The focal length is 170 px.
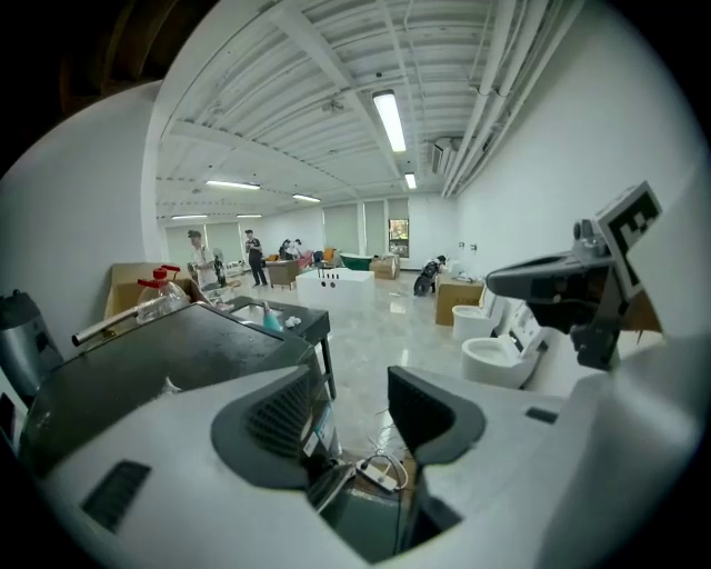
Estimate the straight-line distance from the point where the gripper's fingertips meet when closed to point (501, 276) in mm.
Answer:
171

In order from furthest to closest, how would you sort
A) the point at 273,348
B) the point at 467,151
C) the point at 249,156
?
1. the point at 249,156
2. the point at 467,151
3. the point at 273,348

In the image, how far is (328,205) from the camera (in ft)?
16.480

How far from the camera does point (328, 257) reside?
5.291m

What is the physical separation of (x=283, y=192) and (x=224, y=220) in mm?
1952

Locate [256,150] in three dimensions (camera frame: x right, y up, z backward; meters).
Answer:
(-1.405, 1.997, -1.897)

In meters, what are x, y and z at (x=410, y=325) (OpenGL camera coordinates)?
(0.862, -0.579, -2.352)

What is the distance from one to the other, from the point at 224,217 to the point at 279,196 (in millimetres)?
1758

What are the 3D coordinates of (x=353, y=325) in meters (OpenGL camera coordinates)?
(0.035, -0.585, -2.449)

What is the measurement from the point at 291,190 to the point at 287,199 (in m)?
0.355

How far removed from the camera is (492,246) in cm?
204.5

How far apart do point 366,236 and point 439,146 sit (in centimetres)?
328.1

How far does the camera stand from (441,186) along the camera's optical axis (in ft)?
13.275

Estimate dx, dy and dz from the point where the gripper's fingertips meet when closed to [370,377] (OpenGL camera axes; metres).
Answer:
(0.174, -0.822, -1.375)

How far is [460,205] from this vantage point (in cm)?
384.1

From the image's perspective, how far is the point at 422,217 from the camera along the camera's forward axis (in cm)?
446.5

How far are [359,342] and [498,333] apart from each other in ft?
5.702

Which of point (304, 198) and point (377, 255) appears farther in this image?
point (377, 255)

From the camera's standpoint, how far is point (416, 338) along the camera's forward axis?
202.9 centimetres

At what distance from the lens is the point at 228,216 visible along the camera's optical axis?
4.119 meters

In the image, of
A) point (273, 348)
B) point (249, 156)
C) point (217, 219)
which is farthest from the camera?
point (217, 219)

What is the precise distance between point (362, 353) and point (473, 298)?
163.1 centimetres

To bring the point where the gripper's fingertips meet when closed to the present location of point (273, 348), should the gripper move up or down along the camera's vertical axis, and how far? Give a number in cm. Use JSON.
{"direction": "down", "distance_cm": 4.9}

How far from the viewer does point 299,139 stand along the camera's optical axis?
6.488 ft

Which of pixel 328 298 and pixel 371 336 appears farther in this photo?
pixel 328 298

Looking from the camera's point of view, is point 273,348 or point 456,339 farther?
point 456,339

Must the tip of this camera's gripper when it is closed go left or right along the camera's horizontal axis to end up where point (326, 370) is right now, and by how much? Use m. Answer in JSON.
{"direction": "left", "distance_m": 0.192}
